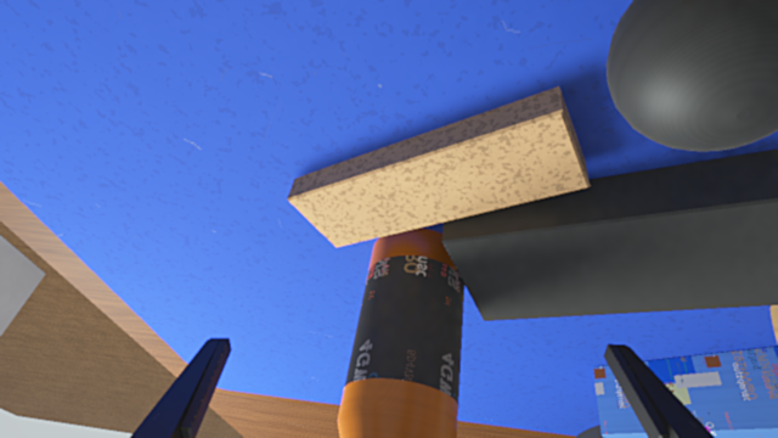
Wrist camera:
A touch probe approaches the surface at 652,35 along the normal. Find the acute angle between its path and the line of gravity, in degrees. 65°
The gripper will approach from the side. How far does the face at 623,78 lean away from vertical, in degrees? 22°
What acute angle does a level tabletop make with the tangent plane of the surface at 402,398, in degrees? 90°
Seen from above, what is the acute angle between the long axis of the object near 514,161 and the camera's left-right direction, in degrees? 30°
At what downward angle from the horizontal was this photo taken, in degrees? 38°
